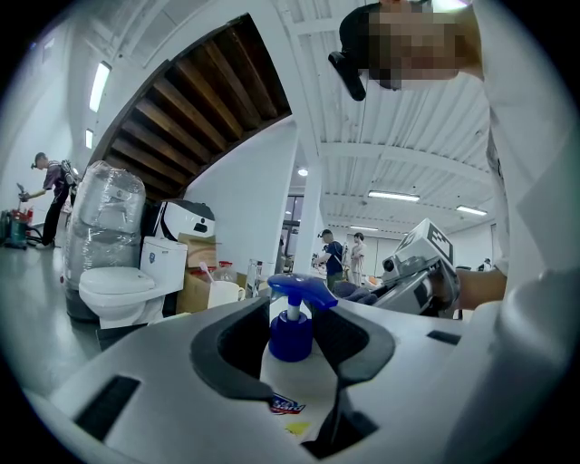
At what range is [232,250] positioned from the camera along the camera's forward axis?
1379 mm

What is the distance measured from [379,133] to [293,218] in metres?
3.981

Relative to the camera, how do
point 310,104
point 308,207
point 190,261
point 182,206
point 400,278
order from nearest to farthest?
1. point 400,278
2. point 190,261
3. point 182,206
4. point 310,104
5. point 308,207

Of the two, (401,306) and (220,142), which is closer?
(401,306)

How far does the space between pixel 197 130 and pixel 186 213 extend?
1.028m

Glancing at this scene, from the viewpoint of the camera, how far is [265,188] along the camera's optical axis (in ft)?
4.711

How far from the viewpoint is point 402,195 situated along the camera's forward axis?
2.275 m

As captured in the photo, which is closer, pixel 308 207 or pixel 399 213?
pixel 308 207

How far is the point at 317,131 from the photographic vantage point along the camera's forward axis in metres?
1.604

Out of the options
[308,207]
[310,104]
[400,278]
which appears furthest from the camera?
[308,207]

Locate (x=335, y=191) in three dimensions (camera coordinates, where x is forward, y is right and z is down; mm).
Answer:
(3567, 1259, -1092)

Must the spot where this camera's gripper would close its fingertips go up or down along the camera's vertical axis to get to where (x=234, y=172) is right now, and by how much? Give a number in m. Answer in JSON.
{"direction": "up", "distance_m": 0.808}

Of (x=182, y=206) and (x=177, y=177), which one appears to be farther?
(x=177, y=177)

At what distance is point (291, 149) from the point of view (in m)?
1.473

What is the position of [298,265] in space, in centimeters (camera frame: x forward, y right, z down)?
(201.7, 13.2, 52.0)

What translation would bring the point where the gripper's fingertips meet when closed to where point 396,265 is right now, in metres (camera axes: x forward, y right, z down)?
(0.056, 0.146, -0.003)

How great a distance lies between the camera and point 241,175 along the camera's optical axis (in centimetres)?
156.3

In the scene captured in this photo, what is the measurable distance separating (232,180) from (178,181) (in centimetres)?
88.2

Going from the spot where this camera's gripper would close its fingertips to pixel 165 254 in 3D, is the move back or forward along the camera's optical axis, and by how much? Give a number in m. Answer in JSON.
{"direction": "forward", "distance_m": 0.569}

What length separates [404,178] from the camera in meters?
2.262

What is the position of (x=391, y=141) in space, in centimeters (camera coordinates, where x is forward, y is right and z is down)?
(158.8, 156.6, -137.8)

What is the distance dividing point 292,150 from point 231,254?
4.434 ft

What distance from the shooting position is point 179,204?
104.0cm

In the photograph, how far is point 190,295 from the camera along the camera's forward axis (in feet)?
2.612

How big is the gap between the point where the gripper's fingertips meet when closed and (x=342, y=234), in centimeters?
526.1

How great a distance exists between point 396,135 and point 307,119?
1.347 metres

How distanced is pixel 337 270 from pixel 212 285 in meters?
1.990
